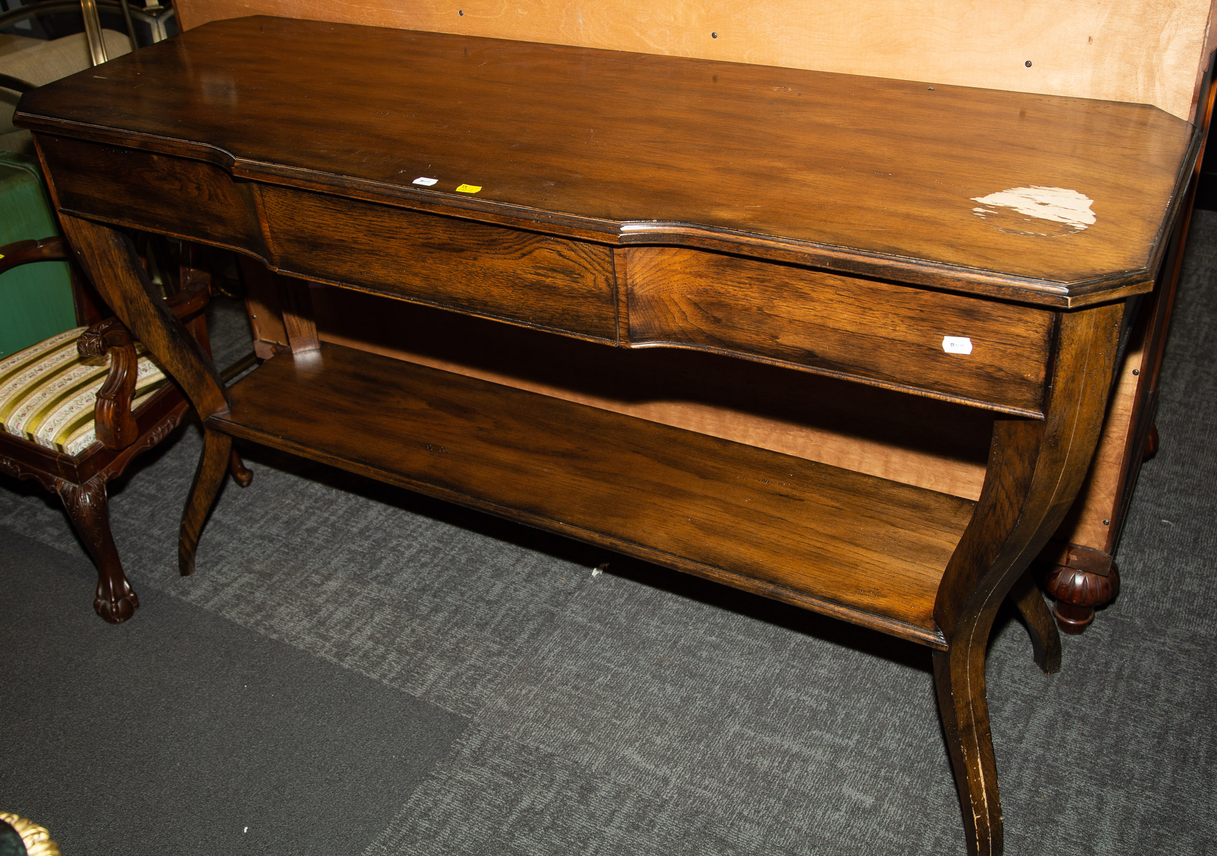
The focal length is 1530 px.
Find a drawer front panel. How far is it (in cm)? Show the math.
Location: (841, 323)
Endpoints: (629, 287), (1046, 364)
Apparent size = √((1046 - 629)² + (364 - 287)²) = 424 px
Physical size ≈ 50.4 cm
Distance from the camera = focal length · physical size / apparent size = 1530 · 50.4 / 424 = 181.9 cm
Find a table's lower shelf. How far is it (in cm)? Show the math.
Location: (616, 484)
Endpoints: (238, 387), (944, 563)
Apparent size = √((944 - 238)² + (563 - 387)²) = 728 px
Physical size ≈ 111.0 cm
Distance from the camera = focal length · physical size / apparent size = 1530 · 111.0 / 728 = 233.3 cm
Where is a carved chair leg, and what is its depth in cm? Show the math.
Location: (100, 546)
Endpoints: (79, 484), (122, 621)
Apparent size = √((122 - 79)² + (621 - 484)²) = 144 px
Physical size ≈ 23.9 cm
Distance from the camera = focal length · physical size / apparent size = 1530 · 23.9 / 144 = 253.9 cm
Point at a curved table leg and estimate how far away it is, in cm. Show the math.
Location: (168, 349)
Endpoints: (103, 225), (192, 571)
Apparent size = √((192 - 103)² + (571 - 225)²) = 357 px
Physical size ≈ 57.5 cm
Distance from the camera = focal length · physical size / apparent size = 1530 · 57.5 / 357 = 246.4 cm
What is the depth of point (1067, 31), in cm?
206.8
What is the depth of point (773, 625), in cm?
252.8
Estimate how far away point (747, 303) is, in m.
1.861
